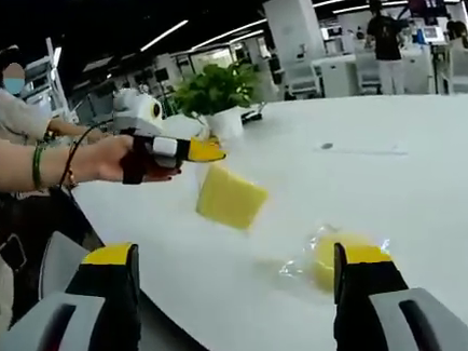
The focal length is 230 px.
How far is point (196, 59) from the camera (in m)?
5.490
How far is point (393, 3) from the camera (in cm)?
435.6
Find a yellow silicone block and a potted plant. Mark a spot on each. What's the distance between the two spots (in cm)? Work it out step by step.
Yellow silicone block: pixel (230, 201), depth ≈ 30.2 cm
Potted plant: pixel (218, 91), depth ≈ 85.2 cm
Gap across the image ≈ 29.1 cm
Depth gap = 85.2 - 30.2 = 55.0 cm
Distance = sqrt(gap across the image^2 + depth gap^2) = sqrt(29.1^2 + 55.0^2) = 62.2 cm
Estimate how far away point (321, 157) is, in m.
0.612
